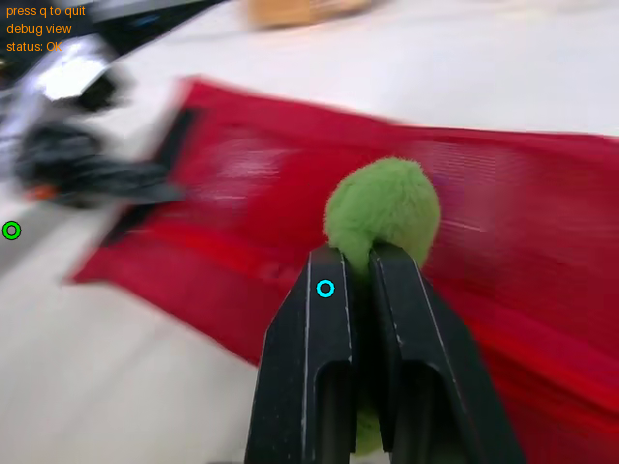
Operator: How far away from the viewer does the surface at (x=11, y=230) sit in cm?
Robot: 31
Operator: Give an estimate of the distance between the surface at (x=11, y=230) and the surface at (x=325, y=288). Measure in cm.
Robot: 35
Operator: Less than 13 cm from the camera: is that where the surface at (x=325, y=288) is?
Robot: Yep
